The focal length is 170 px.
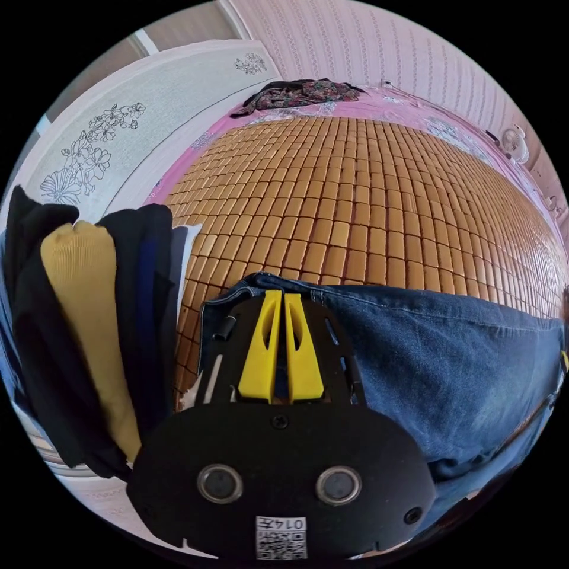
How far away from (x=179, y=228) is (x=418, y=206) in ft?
1.387

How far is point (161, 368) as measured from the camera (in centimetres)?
18.9

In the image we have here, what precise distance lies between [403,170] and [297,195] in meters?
0.245

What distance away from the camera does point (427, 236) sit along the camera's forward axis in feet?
0.647

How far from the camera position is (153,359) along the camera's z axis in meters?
0.177

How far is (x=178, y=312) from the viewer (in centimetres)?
25.0

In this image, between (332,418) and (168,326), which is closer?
(332,418)

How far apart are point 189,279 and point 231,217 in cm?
14.0

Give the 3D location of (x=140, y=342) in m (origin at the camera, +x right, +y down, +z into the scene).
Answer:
(-0.187, 0.068, 0.158)

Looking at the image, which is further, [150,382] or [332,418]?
[150,382]

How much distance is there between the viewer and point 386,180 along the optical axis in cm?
24.5

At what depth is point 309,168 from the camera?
0.969 ft

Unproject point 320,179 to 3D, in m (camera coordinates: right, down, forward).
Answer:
(0.067, -0.211, 0.276)

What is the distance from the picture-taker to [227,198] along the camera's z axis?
1.054 feet

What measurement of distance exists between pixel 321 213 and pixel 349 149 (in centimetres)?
23.6

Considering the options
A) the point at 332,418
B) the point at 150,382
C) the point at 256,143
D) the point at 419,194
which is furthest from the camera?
the point at 256,143

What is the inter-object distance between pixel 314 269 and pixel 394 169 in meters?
0.295

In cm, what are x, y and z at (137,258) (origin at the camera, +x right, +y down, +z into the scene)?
(-18.3, -3.9, 15.4)

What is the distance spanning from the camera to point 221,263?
26.2cm

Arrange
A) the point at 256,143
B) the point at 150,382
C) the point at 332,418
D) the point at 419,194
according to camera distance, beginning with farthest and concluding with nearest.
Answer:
the point at 256,143
the point at 419,194
the point at 150,382
the point at 332,418

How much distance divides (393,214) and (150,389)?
1.498ft

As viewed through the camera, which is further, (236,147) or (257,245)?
(236,147)

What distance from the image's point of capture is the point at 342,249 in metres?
0.222
